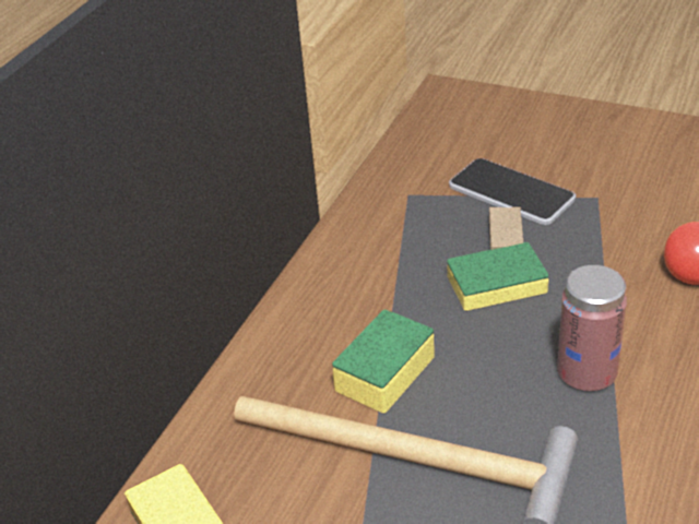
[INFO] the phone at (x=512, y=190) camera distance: 1349 millimeters
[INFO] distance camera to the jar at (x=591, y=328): 1033 millimeters
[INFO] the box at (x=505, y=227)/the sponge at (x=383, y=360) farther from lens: the box
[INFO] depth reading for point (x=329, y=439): 1049 millimeters
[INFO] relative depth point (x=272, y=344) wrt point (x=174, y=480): 176 millimeters
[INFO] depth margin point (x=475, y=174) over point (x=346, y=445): 334 millimeters
